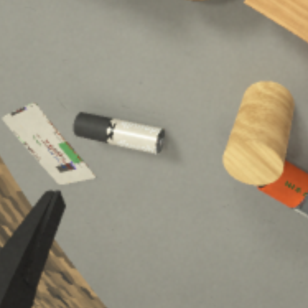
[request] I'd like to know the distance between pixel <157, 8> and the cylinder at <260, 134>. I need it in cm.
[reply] 9
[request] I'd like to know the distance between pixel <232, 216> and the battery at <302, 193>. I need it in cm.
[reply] 9
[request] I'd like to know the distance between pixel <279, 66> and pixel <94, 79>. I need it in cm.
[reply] 13
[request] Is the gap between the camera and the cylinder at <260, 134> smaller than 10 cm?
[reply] no
